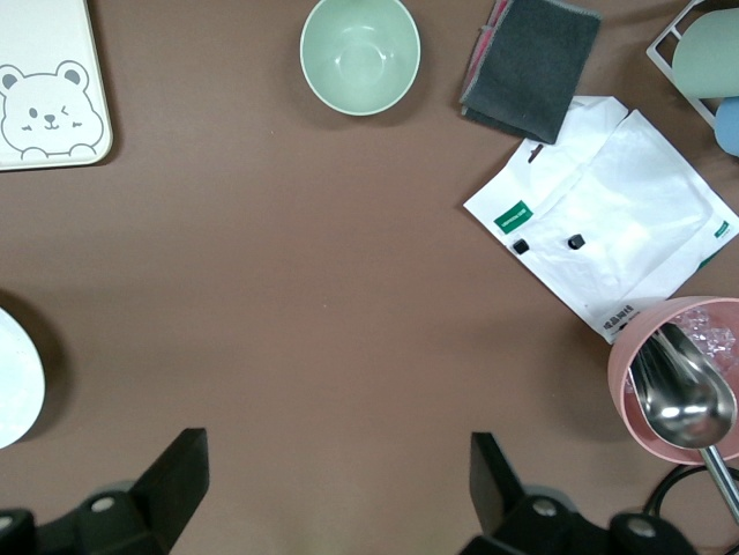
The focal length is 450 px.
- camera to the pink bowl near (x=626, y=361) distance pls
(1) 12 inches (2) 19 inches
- (2)
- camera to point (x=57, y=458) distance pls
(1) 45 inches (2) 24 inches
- (2)
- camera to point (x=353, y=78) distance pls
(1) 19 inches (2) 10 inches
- (1)
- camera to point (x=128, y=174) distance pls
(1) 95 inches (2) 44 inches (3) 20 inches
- (3)
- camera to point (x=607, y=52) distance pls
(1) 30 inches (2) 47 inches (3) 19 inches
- (3)
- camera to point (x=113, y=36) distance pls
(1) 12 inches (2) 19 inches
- (2)
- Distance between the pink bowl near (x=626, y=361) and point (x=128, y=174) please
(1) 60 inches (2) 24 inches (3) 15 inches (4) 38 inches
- (2)
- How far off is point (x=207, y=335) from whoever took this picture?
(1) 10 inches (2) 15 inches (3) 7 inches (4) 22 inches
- (4)
